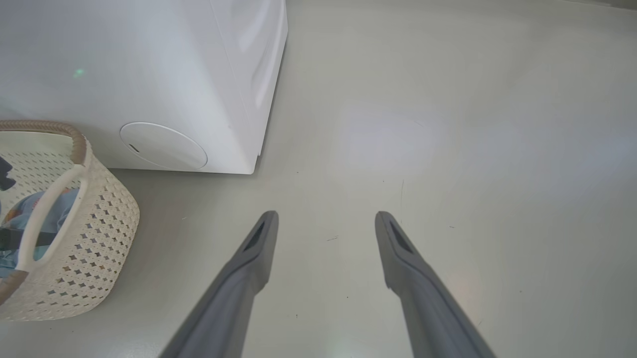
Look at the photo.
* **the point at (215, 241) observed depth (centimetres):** 28.8
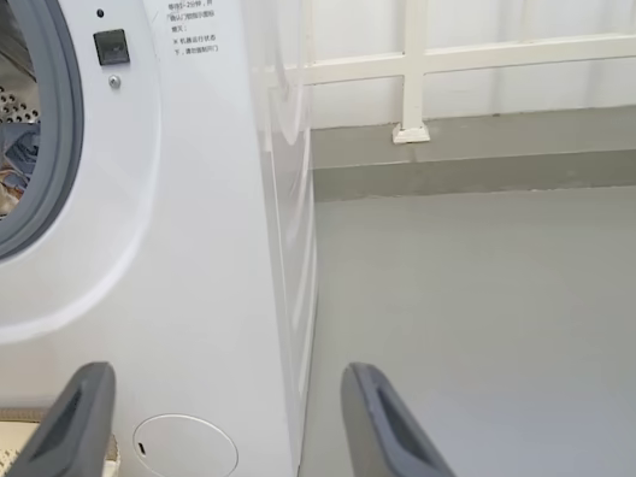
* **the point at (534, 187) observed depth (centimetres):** 105.8
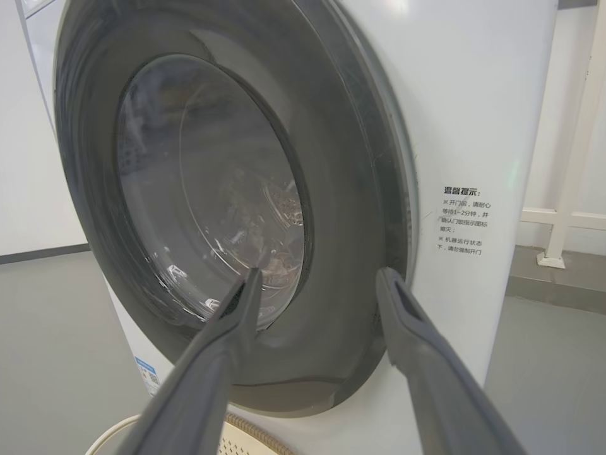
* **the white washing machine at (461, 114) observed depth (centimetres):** 17.2
